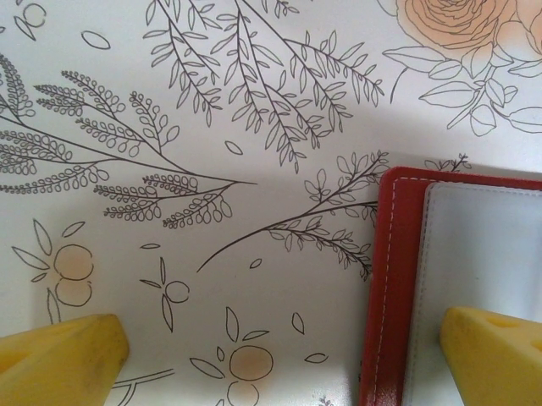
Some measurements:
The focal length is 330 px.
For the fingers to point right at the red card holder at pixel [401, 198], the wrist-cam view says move up.
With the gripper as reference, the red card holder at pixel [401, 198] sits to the right.
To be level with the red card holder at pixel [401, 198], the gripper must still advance 0.013 m.
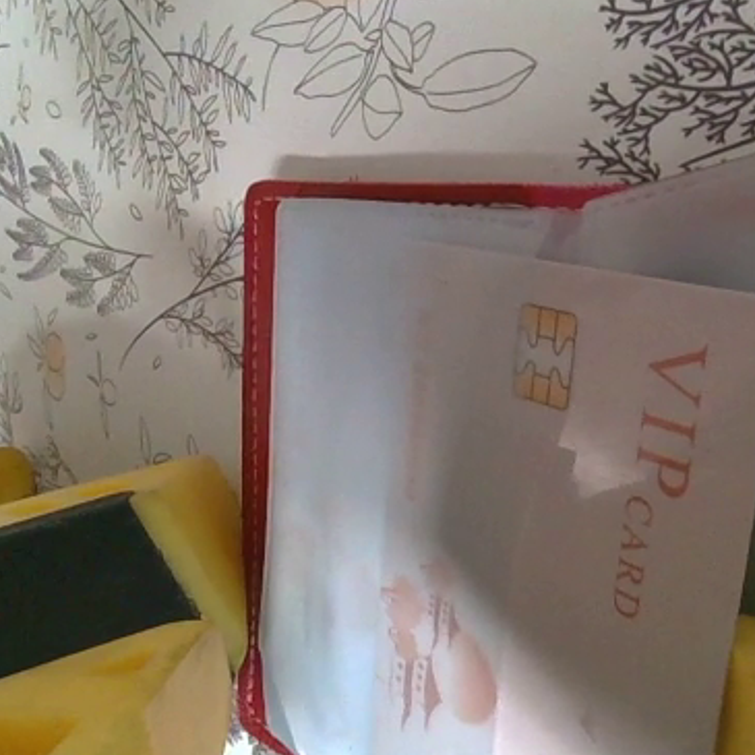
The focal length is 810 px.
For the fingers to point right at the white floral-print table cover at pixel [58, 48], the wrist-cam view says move up.
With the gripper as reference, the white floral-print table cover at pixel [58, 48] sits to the left.
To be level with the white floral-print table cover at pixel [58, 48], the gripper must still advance 0.142 m.
